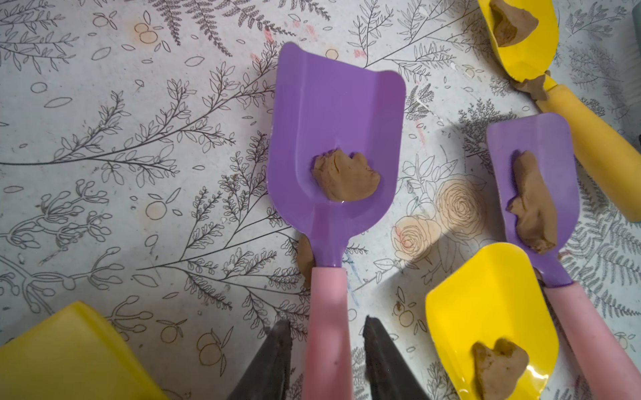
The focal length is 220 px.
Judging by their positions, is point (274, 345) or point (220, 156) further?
point (220, 156)

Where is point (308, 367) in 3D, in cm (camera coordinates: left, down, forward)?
(0.6, 6.1, 8.7)

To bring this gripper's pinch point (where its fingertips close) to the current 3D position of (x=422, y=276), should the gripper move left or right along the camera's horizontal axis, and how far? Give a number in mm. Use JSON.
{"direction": "right", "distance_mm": 58}

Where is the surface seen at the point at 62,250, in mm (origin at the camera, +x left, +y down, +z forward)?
(118, 21, 101)

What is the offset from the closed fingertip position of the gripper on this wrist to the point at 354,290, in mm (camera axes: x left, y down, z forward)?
(-16, -5, 28)

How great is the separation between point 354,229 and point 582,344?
150 mm

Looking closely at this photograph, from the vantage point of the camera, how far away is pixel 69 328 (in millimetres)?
78

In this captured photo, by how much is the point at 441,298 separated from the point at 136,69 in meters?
0.198

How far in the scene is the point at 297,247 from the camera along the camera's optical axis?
0.392 ft

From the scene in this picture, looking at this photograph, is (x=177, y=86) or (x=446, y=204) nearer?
(x=177, y=86)

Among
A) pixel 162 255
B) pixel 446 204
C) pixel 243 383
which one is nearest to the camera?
pixel 243 383

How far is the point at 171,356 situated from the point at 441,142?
19.0cm

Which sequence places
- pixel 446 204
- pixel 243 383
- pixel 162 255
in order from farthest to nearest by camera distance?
pixel 446 204 → pixel 162 255 → pixel 243 383

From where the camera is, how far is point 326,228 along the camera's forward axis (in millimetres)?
110

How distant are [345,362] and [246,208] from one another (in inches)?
3.20

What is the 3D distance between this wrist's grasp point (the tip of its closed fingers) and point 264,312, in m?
0.035

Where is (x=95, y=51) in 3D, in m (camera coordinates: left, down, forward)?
(0.122, -0.075, 0.120)

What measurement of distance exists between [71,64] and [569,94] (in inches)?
12.31

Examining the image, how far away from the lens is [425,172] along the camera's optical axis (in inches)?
5.80

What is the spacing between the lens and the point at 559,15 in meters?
0.210

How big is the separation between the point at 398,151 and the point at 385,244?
51mm

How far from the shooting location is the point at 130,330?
10.1 centimetres

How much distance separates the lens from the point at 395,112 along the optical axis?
0.121 meters

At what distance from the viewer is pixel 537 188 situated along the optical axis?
0.144m

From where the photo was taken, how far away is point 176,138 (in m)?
0.120

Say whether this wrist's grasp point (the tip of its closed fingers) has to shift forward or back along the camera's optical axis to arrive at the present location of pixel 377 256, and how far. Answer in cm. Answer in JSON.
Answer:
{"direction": "forward", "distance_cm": 3.5}
